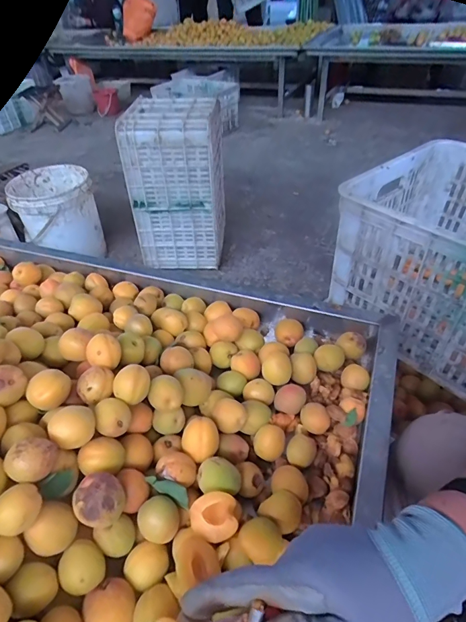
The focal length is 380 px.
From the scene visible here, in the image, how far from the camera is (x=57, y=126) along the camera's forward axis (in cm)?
241.2

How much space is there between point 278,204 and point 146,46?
158.4 centimetres

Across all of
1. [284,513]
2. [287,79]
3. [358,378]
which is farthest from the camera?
[287,79]

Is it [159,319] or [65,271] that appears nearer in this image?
[159,319]

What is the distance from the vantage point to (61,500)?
1.160 ft

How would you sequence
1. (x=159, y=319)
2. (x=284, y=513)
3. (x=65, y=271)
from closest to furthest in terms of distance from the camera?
(x=284, y=513), (x=159, y=319), (x=65, y=271)

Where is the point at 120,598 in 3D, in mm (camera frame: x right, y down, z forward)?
(-99, 254, 331)

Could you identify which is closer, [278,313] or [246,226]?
[278,313]

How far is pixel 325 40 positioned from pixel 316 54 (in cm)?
6.8

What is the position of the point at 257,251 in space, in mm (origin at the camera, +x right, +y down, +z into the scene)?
(97, -233, 1483)

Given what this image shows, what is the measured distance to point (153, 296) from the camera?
618 mm

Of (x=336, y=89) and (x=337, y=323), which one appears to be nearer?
(x=337, y=323)

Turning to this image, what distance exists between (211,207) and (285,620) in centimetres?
109.7

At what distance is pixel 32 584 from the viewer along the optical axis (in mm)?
316

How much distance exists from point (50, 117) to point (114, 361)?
2560 millimetres

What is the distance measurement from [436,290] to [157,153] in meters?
0.82

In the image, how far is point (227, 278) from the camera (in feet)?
4.52

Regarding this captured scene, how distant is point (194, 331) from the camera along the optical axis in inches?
22.88

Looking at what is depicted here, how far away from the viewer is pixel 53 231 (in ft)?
4.11

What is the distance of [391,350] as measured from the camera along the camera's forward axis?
52.4 cm

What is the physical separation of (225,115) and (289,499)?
7.006ft

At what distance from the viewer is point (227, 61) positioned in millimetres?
2145

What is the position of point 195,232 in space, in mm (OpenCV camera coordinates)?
(-126, -262, 1261)
